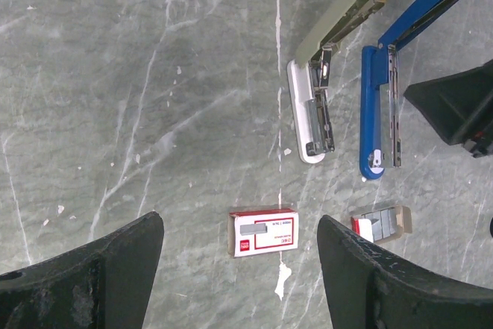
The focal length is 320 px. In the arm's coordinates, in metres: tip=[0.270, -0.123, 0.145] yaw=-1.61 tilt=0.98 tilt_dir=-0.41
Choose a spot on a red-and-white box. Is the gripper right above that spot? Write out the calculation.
Red-and-white box: at (262, 229)
Where the gripper would land: (166, 200)
Error right in the picture: about 0.086 m
Error up in the picture: about -0.027 m
Picture right, in the arm's axes = (cos(yaw), sin(yaw)) = (cos(-1.61), sin(-1.61)) = (-0.039, -0.999)
Picture up, in the arm's axes = (-sin(yaw), cos(yaw)) = (0.999, -0.039)
Move = error right * picture right + error up * picture up = 0.086 * (-0.039, -0.999) + (-0.027) * (0.999, -0.039) = (-0.030, -0.085) m
Target = tip + move = (0.270, -0.123) + (-0.030, -0.085) = (0.240, -0.208) m
Distance to move = sqrt((-0.030)^2 + (-0.085)^2) = 0.090 m
Lined up (within 0.02 m)? 0.090 >= 0.02, so no
